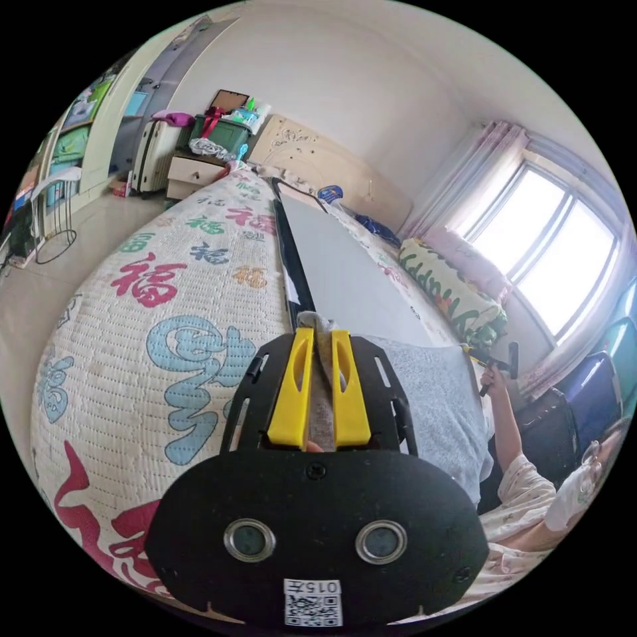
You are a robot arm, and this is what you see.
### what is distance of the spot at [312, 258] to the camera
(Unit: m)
I'd say 0.645 meters.

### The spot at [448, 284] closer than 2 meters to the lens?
Yes

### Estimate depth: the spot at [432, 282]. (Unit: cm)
146.9 centimeters or so.

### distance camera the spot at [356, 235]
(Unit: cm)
Close to 150.7 centimeters.

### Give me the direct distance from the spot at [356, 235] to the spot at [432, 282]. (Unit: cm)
Roughly 79.5 centimeters in a straight line.

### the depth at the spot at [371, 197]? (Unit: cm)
241.9 centimeters or so.

